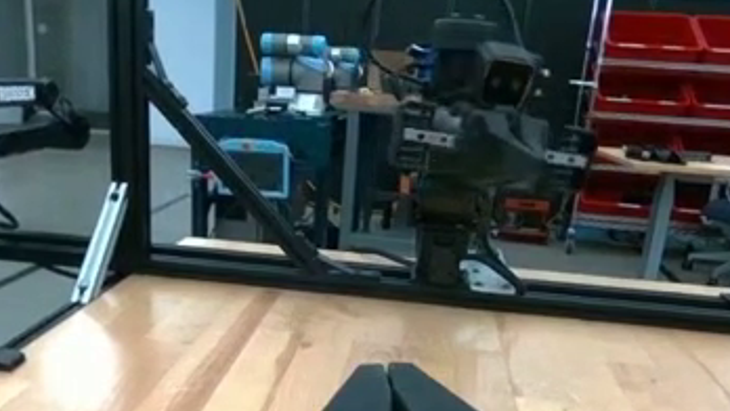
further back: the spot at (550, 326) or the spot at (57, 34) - the spot at (57, 34)
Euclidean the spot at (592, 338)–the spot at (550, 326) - 4 centimeters
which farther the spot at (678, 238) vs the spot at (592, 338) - the spot at (678, 238)
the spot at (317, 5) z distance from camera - 445 centimeters
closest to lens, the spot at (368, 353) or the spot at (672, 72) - the spot at (368, 353)
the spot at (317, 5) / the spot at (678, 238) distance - 256 centimeters
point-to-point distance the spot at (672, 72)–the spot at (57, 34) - 403 centimeters
